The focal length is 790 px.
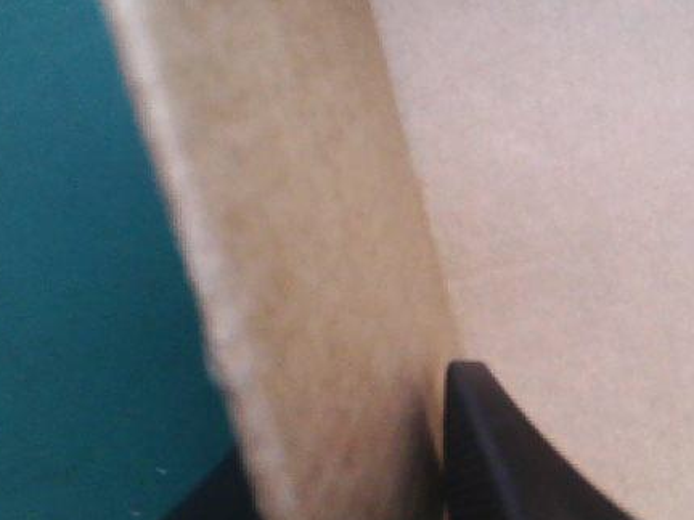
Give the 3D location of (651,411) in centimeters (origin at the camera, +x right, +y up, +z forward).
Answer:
(6.7, -3.3, 17.5)

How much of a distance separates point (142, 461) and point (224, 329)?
0.136 meters

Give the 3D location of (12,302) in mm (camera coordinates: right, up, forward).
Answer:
(-75, -9, 185)

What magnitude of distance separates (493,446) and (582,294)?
0.086 m

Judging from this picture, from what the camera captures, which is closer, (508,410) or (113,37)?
(508,410)

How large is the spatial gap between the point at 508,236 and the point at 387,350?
6.7 centimetres

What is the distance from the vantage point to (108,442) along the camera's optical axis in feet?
0.632

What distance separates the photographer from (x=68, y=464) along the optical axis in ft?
0.641

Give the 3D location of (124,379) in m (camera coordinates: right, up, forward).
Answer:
(-0.051, -0.027, 0.188)

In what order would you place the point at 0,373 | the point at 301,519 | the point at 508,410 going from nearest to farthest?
1. the point at 301,519
2. the point at 508,410
3. the point at 0,373

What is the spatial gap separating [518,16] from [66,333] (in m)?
0.121

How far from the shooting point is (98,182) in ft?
0.575

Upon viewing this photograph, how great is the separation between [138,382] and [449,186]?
0.085m

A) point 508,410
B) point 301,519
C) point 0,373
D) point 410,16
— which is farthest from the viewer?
point 0,373

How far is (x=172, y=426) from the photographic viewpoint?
7.48 inches

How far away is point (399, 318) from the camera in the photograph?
120 mm

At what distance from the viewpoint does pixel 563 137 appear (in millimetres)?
161

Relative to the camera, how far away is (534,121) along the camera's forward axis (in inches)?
6.32

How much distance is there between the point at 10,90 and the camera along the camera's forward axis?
0.171 meters

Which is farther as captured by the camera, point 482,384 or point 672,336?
point 672,336

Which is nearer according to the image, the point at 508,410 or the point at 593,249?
the point at 508,410

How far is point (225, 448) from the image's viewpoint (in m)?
0.191

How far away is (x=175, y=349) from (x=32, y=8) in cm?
7.9
